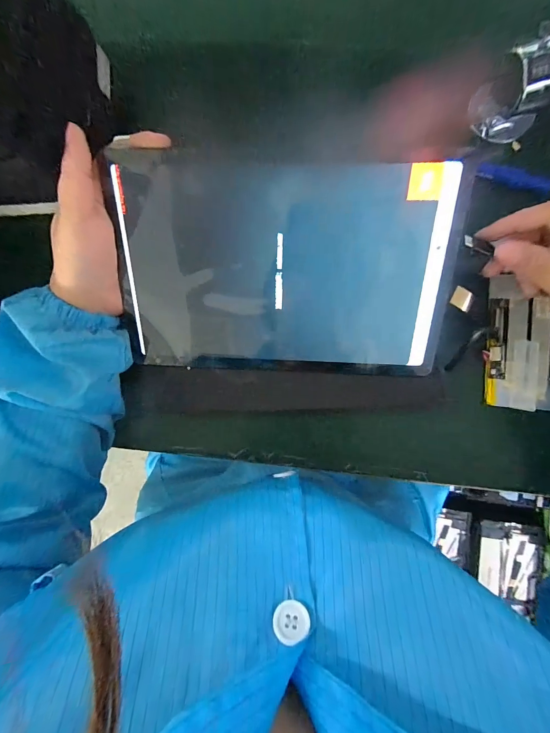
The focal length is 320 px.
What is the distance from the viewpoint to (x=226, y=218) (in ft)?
0.707

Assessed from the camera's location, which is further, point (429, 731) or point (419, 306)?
point (419, 306)

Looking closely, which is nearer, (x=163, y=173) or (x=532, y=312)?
(x=163, y=173)

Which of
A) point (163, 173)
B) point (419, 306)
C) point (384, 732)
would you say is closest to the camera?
point (384, 732)

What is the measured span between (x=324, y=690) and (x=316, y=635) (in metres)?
0.022

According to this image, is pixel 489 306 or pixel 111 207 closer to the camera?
pixel 111 207

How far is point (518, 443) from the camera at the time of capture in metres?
0.265

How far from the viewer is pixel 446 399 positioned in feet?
0.883

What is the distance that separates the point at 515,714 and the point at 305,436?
18.5 centimetres

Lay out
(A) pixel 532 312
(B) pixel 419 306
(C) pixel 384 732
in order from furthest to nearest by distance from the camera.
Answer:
(A) pixel 532 312
(B) pixel 419 306
(C) pixel 384 732

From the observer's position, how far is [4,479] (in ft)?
0.739

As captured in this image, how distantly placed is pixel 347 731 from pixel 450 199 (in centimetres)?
28.3

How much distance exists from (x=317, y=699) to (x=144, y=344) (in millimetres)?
241

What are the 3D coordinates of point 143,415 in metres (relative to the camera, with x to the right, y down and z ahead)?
(-0.117, 0.043, 0.280)

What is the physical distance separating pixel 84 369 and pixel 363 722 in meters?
0.244

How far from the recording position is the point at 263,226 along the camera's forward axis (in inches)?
8.50

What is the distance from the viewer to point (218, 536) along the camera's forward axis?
0.236m

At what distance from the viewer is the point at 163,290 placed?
0.785 ft

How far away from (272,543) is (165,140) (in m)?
0.285

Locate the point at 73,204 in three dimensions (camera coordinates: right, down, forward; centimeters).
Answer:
(-12.9, -10.3, 20.1)

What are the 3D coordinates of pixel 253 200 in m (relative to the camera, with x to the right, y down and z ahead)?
(-0.014, -0.110, 0.210)

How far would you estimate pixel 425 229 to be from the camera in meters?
0.210

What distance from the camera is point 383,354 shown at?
0.249 meters
